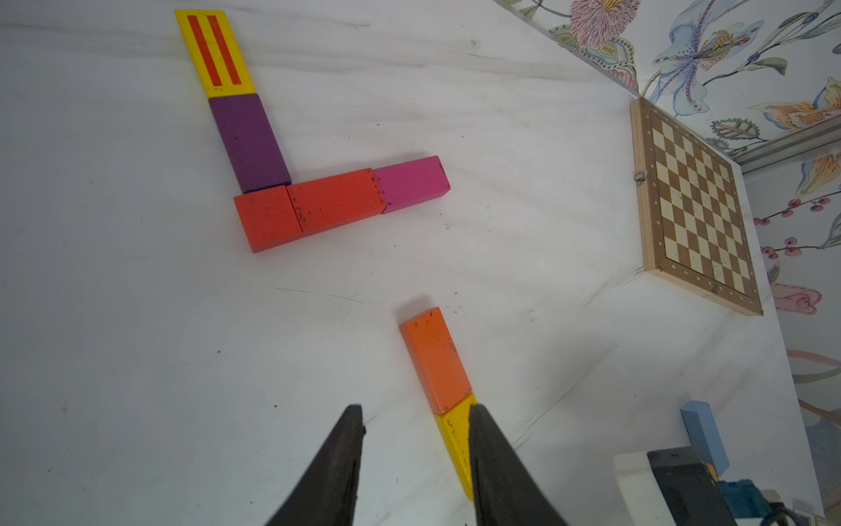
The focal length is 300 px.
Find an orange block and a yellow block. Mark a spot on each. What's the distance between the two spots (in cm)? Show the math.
Orange block: pixel (445, 382), depth ≈ 19.7 cm
Yellow block: pixel (206, 28), depth ≈ 18.5 cm
Difference in the image plane ≈ 26.2 cm
Depth difference = 19.7 - 18.5 = 1.2 cm
Total distance = sqrt(difference in the image plane^2 + depth difference^2) = sqrt(26.2^2 + 1.2^2) = 26.2 cm
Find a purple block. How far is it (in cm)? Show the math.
Pixel: (243, 125)
Edge pixels: (233, 95), (267, 188)
Span in pixels = sqrt((267 - 233)^2 + (188 - 95)^2) = 99 px
Actual span ≈ 5.9 cm
Distance from the camera = focal length * actual span / span in pixels = 300 * 5.9 / 99 = 17.9 cm
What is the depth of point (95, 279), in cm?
14.9
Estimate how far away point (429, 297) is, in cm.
22.3
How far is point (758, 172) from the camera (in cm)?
57.9
